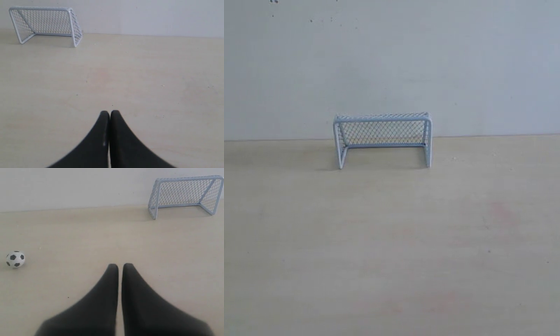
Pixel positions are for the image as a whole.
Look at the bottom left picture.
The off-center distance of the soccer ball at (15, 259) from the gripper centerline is 22.9 centimeters left.
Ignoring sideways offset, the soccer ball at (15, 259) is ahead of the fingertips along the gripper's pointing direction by 26.3 centimeters.
